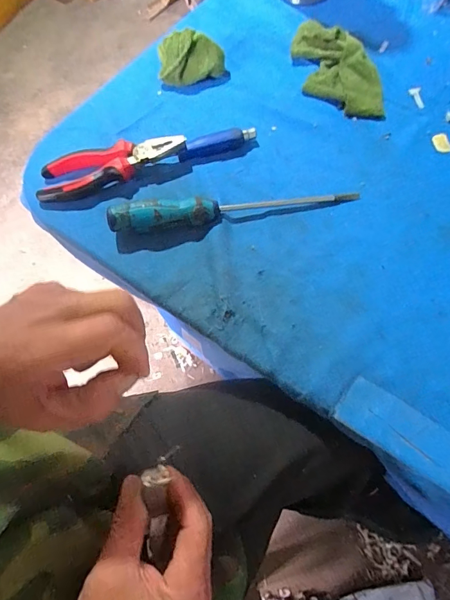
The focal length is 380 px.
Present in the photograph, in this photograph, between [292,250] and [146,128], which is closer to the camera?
[292,250]

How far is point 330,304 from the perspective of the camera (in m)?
0.35

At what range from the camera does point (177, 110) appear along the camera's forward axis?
0.47 metres

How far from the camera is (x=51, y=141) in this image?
1.467 ft

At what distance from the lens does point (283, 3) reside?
0.54 meters

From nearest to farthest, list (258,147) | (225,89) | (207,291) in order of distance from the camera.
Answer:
1. (207,291)
2. (258,147)
3. (225,89)

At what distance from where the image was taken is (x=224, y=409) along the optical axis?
0.36 metres

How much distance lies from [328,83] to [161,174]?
0.23 m

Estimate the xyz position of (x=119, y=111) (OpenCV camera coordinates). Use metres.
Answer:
(-0.127, -0.227, 0.459)

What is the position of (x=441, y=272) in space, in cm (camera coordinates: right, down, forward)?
(20.2, -2.5, 35.4)

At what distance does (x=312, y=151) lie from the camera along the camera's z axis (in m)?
0.43

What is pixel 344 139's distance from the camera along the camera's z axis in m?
0.43

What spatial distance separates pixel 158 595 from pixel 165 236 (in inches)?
11.30

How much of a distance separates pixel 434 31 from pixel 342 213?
330 mm

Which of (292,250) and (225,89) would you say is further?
(225,89)

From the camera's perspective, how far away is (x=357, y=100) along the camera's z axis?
0.44 metres

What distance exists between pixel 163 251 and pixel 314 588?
2.593 feet

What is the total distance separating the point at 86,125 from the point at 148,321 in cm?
65.7

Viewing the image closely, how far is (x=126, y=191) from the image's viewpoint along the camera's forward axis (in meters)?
0.42

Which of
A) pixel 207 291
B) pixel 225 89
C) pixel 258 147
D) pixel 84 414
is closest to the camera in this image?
pixel 84 414

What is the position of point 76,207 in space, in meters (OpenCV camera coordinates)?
(-0.160, -0.100, 0.411)

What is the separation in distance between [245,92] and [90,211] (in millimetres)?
242

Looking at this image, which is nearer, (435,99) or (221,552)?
(221,552)
